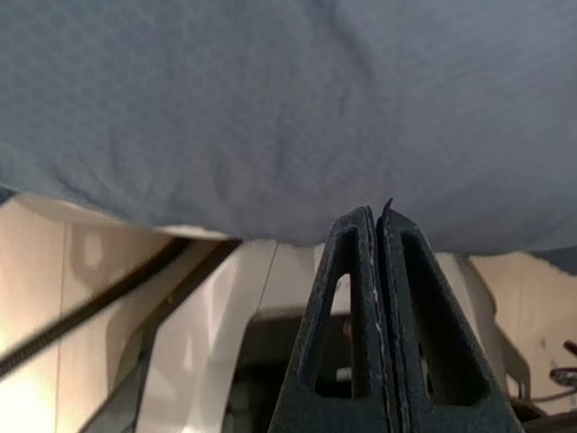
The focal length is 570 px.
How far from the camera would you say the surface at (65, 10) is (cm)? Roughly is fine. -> Depth: 23 cm.
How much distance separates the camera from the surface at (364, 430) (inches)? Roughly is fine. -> 3 in, roughly.
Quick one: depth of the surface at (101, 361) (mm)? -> 796 mm from the camera.
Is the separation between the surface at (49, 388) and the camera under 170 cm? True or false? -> true
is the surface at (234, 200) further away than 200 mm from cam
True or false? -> true
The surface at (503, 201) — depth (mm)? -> Estimated at 365 mm.
